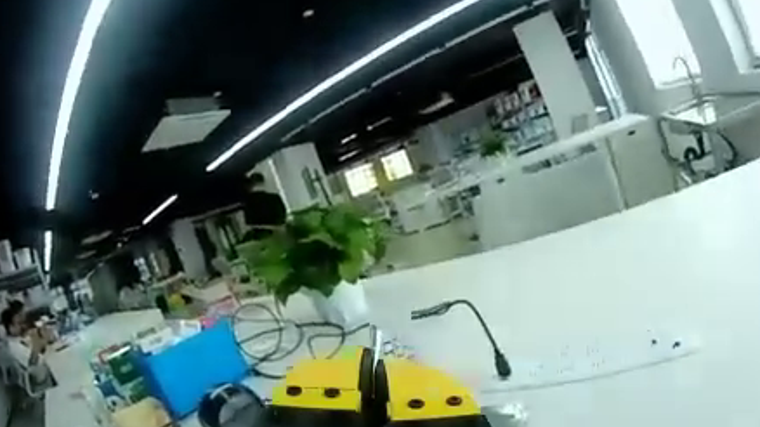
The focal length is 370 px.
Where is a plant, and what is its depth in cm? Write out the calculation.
Pixel: (321, 250)
Edge pixels: (264, 284), (370, 218)
Size in pixels = √((370 − 264)² + (284 − 218)²) = 125 px
True size ≈ 30.1 cm
Depth = focal length × true size ÷ size in pixels = 370 × 30.1 ÷ 125 = 89.1 cm
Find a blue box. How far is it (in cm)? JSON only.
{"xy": [202, 363], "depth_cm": 61.5}
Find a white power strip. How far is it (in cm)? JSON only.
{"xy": [602, 356], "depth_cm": 35.9}
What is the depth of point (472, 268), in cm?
94.3
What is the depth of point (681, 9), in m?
1.521
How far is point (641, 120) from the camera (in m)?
2.276
